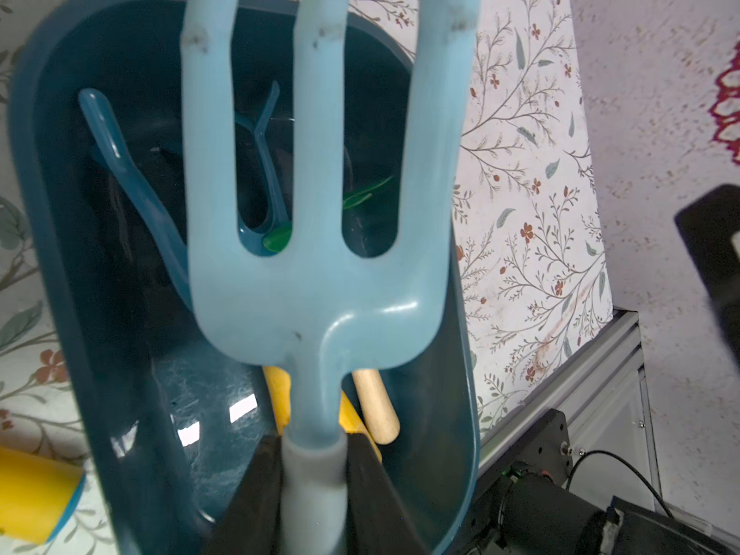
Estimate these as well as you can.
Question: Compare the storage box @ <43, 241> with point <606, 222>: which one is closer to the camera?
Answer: the storage box @ <43, 241>

